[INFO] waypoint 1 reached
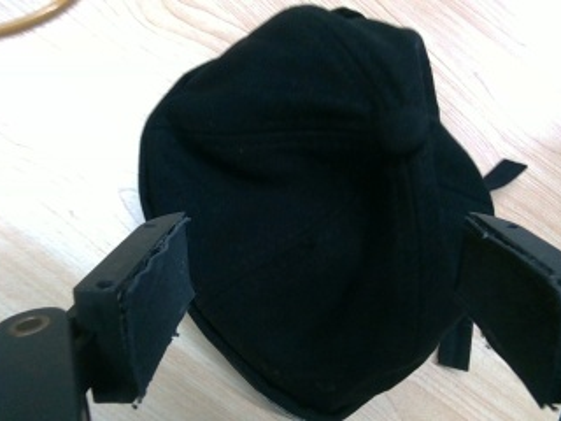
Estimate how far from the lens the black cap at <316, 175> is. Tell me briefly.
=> Somewhere near 6.0 inches.
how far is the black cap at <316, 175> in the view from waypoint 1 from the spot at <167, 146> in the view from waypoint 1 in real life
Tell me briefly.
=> Best guess: 2.8 inches.
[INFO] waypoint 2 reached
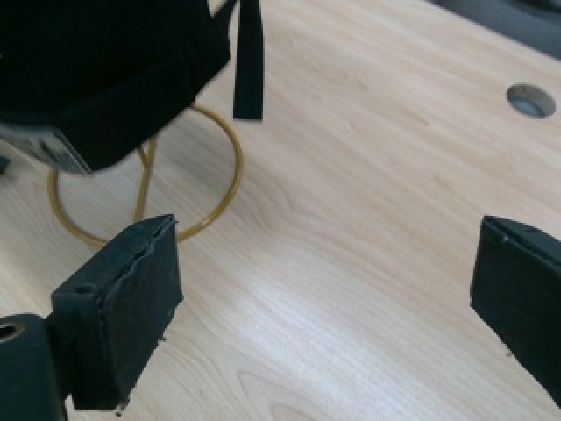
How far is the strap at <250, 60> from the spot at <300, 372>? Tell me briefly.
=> About 7.5 inches apart.
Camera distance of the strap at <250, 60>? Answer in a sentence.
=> I'd say 8.3 inches.
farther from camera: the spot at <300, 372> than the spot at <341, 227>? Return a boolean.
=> False
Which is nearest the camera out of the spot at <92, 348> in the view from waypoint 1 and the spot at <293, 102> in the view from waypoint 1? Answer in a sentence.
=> It looks like the spot at <92, 348> in the view from waypoint 1 is nearer.
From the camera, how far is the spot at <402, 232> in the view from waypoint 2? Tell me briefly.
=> Depth: 11.7 inches.
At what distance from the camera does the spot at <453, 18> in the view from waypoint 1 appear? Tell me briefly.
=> 11.4 inches, roughly.
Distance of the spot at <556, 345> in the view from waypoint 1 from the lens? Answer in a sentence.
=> The depth is 2.5 inches.
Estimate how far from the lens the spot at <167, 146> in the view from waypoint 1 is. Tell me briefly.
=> Around 6.8 inches.
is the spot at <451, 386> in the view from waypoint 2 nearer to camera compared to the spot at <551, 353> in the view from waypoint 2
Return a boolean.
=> False
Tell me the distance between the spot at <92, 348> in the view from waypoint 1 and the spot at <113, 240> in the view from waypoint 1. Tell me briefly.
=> approx 5.6 inches
